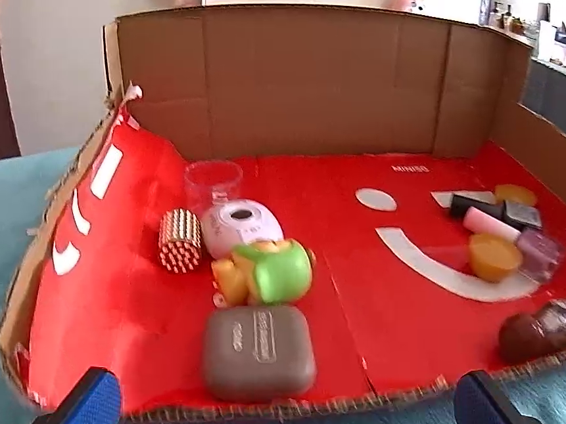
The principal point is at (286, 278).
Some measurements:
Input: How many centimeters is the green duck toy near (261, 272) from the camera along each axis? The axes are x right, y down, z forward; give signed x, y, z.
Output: (-1.1, 0.7, 18.7)
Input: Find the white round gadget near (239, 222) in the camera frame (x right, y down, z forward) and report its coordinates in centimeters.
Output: (-2.6, -2.1, 23.3)
